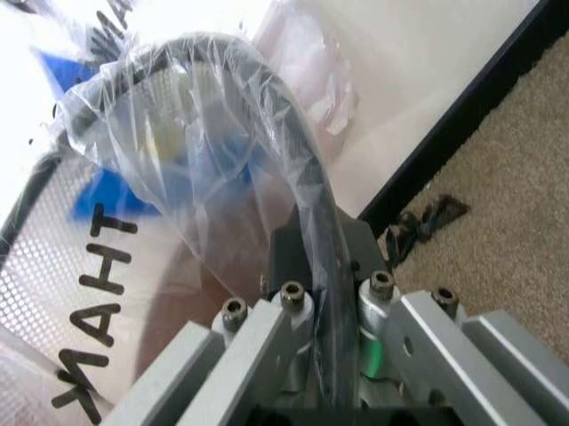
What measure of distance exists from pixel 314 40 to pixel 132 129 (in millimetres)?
171

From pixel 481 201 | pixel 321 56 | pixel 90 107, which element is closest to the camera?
pixel 90 107

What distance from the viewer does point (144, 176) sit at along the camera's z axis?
0.170 meters

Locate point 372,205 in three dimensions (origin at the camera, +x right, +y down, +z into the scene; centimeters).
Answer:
(14.8, -1.2, 46.9)

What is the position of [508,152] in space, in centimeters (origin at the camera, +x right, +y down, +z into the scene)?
(28.8, -6.0, 36.1)

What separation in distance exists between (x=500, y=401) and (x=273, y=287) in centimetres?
6.3

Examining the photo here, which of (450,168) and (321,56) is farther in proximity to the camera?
(450,168)

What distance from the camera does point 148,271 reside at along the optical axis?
205 mm

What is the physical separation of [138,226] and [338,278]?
15.5 centimetres

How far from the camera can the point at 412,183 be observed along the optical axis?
44.8 cm

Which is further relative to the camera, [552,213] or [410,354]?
[552,213]

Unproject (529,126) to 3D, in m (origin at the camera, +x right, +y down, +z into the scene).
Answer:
(0.305, -0.082, 0.351)

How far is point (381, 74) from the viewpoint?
350 mm

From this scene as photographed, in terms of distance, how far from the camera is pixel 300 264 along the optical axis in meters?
0.106

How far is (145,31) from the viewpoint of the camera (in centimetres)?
29.9

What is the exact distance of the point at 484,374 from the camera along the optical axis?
0.061 m

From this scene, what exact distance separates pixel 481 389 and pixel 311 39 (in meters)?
0.247

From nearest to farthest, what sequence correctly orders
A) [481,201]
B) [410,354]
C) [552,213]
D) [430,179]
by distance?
[410,354]
[552,213]
[481,201]
[430,179]

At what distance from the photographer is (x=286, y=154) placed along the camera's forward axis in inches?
4.26

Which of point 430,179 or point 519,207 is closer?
point 519,207

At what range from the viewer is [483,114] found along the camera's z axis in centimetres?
38.6

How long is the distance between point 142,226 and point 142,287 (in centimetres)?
3.4

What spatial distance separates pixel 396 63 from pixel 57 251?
359 mm
